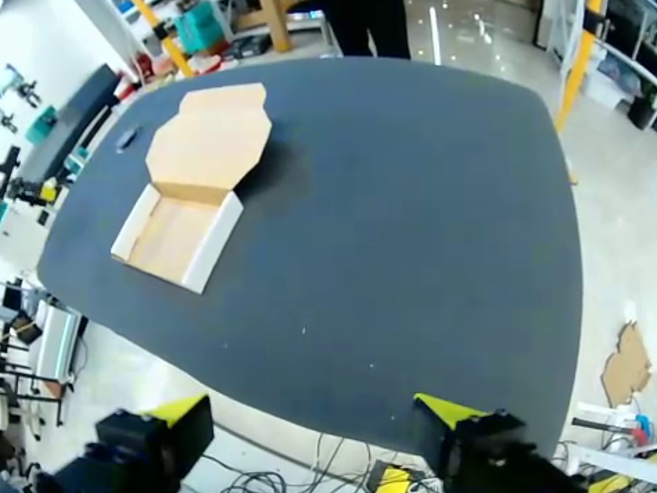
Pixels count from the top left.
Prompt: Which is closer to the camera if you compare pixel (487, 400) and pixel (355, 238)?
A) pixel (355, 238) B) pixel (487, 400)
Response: B

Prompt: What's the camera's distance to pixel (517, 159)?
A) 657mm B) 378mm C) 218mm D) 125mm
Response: B

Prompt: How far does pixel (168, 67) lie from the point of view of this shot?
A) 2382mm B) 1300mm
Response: A

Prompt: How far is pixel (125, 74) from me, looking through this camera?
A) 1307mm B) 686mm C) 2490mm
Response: C

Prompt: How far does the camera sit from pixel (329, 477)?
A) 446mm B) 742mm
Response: B

